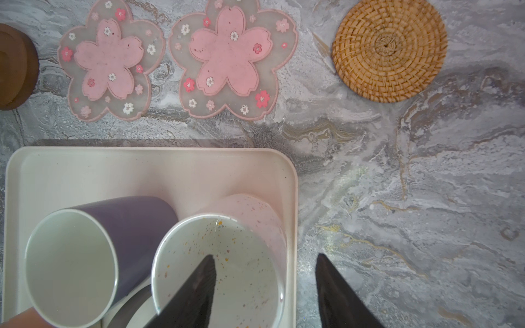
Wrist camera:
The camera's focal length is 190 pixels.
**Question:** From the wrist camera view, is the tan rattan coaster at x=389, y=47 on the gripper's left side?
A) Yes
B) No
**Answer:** B

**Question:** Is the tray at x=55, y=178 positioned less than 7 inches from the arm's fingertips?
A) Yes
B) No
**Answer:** B

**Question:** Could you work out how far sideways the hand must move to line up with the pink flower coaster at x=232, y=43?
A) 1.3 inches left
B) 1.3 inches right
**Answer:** A

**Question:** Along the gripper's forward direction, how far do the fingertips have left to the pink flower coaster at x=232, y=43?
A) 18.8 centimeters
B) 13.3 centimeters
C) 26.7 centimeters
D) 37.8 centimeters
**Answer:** A

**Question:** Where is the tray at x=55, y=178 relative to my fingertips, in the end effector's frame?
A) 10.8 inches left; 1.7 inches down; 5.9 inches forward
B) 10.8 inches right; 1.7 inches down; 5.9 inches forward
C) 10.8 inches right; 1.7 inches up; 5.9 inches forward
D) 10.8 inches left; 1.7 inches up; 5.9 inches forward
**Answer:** A

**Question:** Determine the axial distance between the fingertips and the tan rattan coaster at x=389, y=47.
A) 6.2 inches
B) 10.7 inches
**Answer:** A

